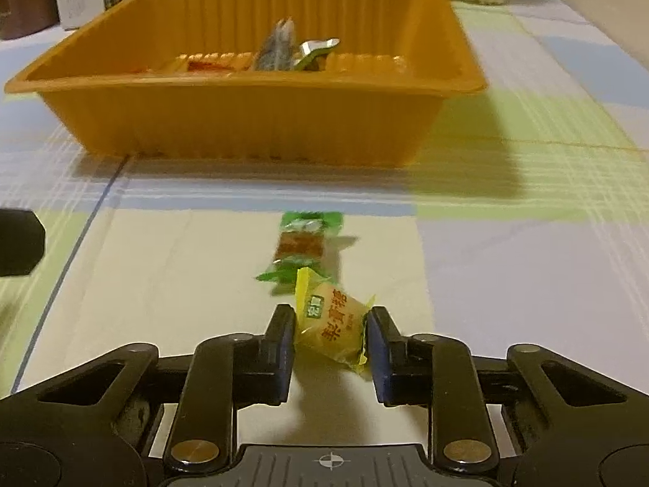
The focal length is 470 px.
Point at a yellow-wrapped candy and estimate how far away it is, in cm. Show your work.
Position in the image: (330, 318)
Edges: (317, 351), (342, 290)
Apparent span = √((342 − 317)² + (351 − 290)²) = 66 px
Real span ≈ 2.1 cm
Distance from the camera = focal length × real span / apparent span = 470 × 2.1 / 66 = 15.0 cm
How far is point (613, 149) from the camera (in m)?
0.277
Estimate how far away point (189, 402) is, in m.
0.069
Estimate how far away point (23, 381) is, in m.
0.153
